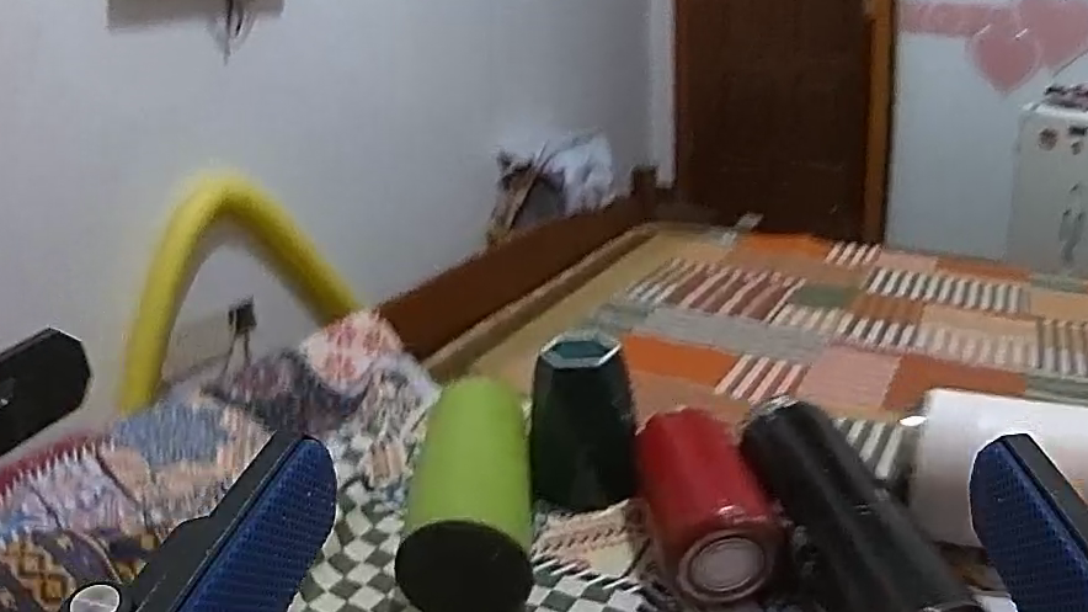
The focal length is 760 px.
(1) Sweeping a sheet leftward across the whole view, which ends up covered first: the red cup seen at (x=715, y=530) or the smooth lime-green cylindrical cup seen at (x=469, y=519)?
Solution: The red cup
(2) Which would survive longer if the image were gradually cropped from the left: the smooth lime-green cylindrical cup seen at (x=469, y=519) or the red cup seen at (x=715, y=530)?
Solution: The red cup
